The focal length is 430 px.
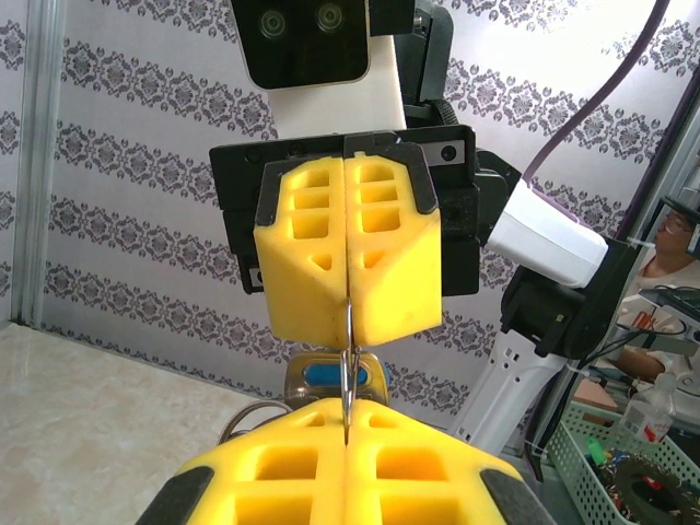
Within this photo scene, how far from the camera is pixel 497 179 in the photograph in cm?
27.2

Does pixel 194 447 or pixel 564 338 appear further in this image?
pixel 194 447

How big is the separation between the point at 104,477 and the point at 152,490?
6.4 centimetres

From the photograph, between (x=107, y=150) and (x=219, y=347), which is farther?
(x=219, y=347)

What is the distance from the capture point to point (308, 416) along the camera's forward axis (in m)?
0.083

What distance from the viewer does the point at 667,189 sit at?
2.160 ft

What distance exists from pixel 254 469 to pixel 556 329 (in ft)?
1.378

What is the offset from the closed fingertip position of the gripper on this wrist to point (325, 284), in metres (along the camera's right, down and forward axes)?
(-0.005, -0.030, 0.007)

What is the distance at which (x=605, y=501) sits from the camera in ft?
2.139

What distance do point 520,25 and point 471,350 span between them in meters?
0.543

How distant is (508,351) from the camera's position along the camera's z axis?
464mm

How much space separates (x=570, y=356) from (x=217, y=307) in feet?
2.004

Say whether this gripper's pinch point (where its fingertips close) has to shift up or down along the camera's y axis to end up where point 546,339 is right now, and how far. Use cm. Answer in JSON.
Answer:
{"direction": "down", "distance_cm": 3.9}

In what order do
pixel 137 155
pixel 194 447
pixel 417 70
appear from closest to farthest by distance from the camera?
pixel 417 70
pixel 194 447
pixel 137 155

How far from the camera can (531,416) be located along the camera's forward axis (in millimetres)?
818

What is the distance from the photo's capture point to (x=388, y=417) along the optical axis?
0.269 ft

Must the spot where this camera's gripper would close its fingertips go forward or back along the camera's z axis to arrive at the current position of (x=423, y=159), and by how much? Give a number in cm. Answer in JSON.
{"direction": "forward", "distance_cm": 4.2}

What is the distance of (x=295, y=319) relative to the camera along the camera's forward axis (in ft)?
0.375

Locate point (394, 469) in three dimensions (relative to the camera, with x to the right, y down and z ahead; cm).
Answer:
(0.9, 3.5, 7.4)

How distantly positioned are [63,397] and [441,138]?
2.343ft

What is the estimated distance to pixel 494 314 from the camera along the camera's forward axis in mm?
773

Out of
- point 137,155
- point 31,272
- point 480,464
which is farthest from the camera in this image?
point 31,272

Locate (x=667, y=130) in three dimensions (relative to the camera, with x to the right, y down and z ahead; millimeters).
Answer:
(508, -211, 664)

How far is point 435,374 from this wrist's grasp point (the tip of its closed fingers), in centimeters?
76.2

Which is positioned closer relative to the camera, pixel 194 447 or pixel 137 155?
pixel 194 447

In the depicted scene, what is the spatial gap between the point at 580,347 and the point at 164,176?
0.687m

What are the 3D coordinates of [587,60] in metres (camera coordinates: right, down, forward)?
(0.375, -0.314, 0.651)
